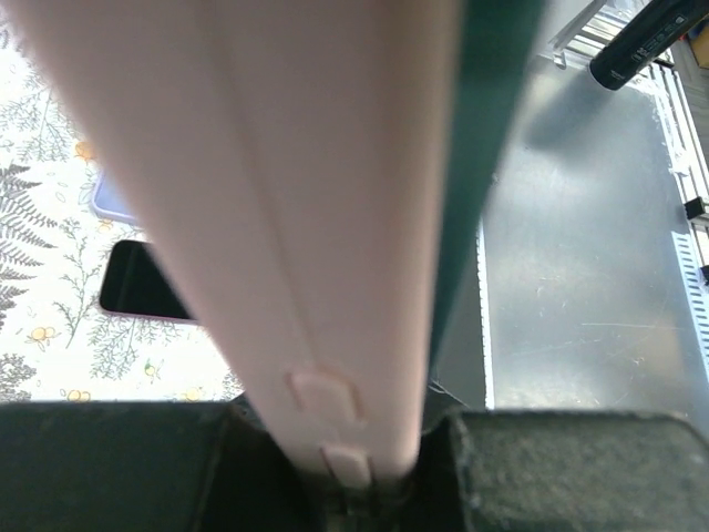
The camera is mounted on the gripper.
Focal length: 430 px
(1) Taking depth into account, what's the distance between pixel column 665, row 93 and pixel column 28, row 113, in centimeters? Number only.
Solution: 96.9
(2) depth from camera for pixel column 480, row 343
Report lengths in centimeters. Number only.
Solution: 47.9
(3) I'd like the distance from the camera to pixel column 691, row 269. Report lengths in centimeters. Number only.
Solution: 63.5
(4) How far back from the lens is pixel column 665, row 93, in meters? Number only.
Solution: 0.778
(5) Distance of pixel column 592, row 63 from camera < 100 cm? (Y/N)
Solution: Y.
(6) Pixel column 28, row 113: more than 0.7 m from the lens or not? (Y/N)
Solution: N.
